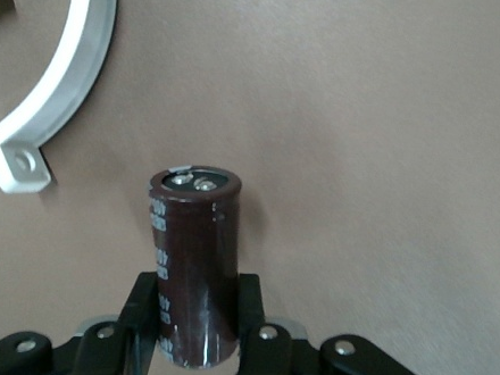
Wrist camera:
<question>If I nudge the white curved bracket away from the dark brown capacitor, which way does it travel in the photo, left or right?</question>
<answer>left</answer>
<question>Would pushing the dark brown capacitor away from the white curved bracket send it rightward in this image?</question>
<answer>yes</answer>
